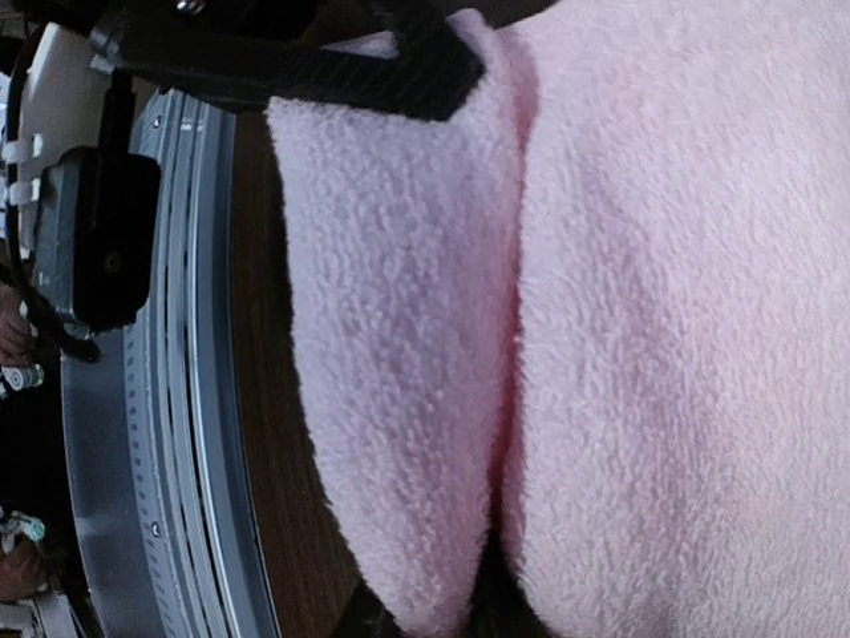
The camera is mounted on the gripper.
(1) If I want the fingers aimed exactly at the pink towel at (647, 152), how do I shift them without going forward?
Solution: right by 3.6 centimeters and up by 8.5 centimeters
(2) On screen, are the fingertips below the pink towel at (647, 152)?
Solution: yes
